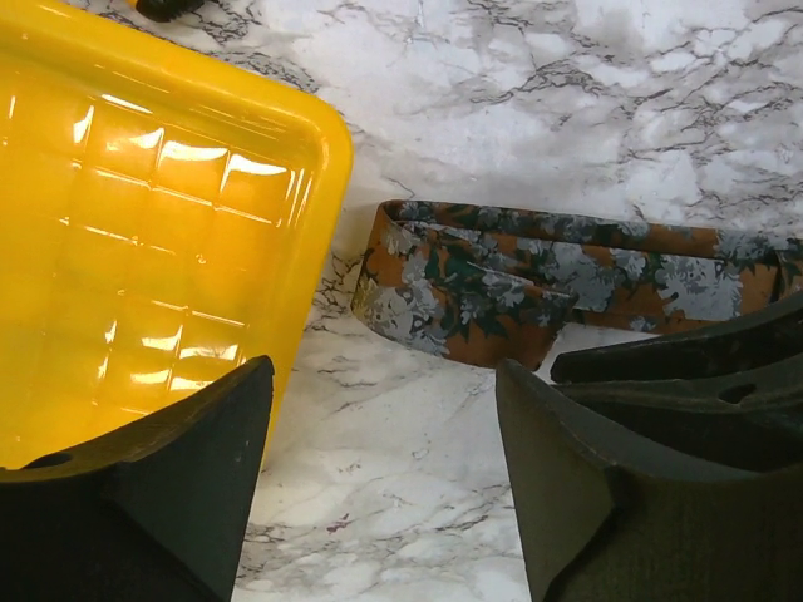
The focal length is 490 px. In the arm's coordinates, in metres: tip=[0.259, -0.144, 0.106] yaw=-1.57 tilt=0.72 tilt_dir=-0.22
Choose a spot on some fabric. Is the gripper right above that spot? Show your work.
Fabric: pixel (472, 285)
Going straight down, the gripper lands at: (362, 326)
Error right in the picture ≈ 0.041 m
Error up in the picture ≈ 0.019 m
Picture right, in the arm's axes = (cos(yaw), sin(yaw)) = (cos(-1.57), sin(-1.57)) = (0.001, -1.000)
Picture up, in the arm's axes = (-sin(yaw), cos(yaw)) = (1.000, 0.001)
Move = error right × picture right + error up × picture up = 0.041 × (0.001, -1.000) + 0.019 × (1.000, 0.001) = (0.019, -0.041) m
New position = tip + move = (0.259, -0.144) + (0.019, -0.041) = (0.278, -0.185) m
Length of the move = √(0.019² + (-0.041)²) = 0.045 m
Lined up (within 0.02 m)? 0.045 ≥ 0.02, so no
